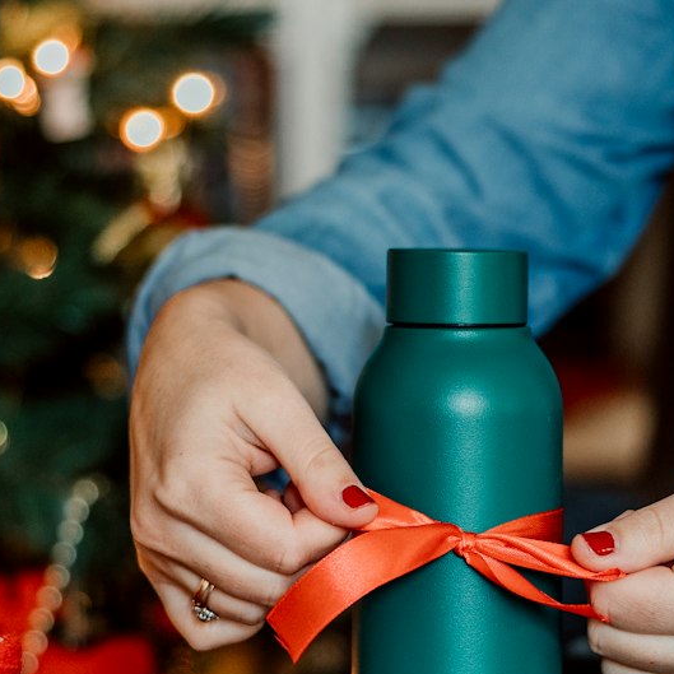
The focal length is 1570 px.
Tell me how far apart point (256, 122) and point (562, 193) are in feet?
3.62

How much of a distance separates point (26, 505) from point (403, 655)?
2.19ft

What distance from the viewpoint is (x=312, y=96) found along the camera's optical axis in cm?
213

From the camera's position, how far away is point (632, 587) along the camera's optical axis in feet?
2.15

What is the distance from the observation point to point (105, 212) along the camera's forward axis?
1.42m

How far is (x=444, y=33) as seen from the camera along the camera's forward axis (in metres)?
2.26

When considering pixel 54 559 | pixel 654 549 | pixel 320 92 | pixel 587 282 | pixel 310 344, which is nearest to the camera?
pixel 654 549

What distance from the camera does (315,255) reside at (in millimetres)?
924

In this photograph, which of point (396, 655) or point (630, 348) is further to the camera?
point (630, 348)

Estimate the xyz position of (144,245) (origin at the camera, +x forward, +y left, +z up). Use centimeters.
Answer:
(149, 18, 9)

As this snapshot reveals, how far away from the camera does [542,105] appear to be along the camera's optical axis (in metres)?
1.05

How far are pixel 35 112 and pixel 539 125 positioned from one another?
59cm

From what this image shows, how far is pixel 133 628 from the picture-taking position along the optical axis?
151 cm

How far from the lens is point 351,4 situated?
2131 mm

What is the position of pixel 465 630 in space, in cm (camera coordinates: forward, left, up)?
(67, -5, -12)

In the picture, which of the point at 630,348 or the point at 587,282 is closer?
the point at 587,282

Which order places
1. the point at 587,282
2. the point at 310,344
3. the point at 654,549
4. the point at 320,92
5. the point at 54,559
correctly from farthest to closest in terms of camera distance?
the point at 320,92
the point at 54,559
the point at 587,282
the point at 310,344
the point at 654,549

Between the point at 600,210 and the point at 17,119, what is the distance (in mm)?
612

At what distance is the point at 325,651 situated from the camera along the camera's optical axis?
5.85 ft

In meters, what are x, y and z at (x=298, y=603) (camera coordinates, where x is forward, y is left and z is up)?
(0.67, 0.02, -0.11)

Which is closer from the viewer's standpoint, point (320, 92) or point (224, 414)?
point (224, 414)

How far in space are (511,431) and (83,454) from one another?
72 centimetres

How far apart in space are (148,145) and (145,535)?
841mm
